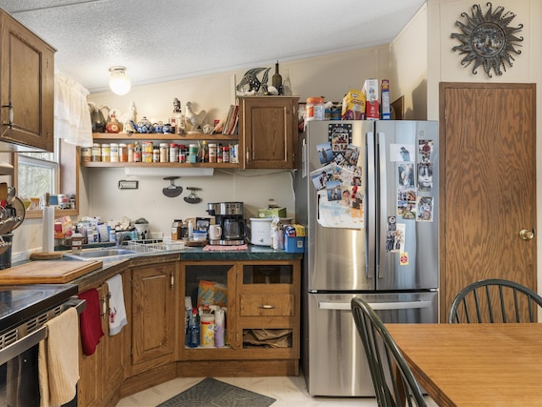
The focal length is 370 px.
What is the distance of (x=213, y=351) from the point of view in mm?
2609

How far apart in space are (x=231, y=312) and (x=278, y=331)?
0.37 metres

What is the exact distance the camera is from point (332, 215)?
2331mm

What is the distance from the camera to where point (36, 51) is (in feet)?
6.01

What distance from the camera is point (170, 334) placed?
99.9 inches

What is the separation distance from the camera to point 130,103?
10.4 feet

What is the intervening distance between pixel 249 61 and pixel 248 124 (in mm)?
631

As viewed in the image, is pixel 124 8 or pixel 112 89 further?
pixel 112 89

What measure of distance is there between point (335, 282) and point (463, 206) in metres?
1.04

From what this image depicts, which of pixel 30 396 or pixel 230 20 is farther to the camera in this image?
pixel 230 20

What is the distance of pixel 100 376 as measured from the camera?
76.2 inches

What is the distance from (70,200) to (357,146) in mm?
2227

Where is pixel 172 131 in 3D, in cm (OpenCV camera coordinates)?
(-80, -59, 304)

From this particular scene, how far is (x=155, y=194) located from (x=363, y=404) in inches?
88.7

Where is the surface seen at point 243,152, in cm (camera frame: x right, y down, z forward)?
(-21, -40, 289)

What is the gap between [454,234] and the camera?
8.35ft

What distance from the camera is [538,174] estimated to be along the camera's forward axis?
256cm

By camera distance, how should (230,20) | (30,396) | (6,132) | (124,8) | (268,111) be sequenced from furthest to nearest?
(268,111)
(230,20)
(124,8)
(6,132)
(30,396)

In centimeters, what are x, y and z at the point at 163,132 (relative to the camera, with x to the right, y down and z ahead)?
(-88, -57, 303)

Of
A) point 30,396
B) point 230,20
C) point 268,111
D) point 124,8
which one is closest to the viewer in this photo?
point 30,396

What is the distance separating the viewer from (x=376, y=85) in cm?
252

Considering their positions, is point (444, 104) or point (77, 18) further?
point (444, 104)

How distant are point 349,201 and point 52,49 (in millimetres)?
1866
